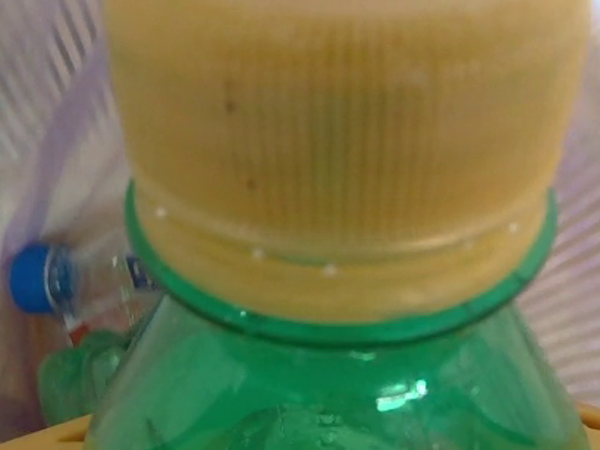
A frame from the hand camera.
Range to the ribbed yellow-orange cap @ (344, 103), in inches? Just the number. 2.3
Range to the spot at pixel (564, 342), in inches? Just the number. 6.5
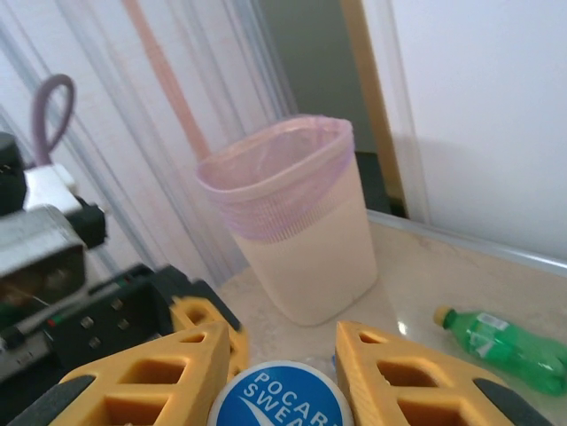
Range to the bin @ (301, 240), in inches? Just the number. 20.9
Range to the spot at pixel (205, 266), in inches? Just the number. 34.5
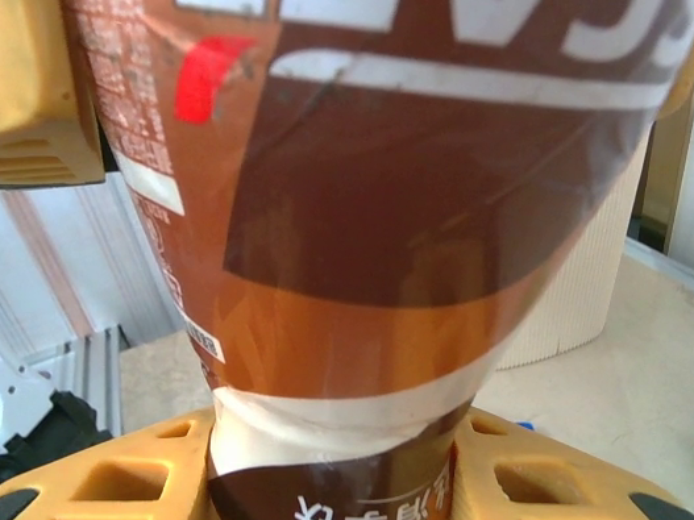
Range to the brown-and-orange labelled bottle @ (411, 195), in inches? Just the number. 1.9
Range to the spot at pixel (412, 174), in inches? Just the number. 1.8
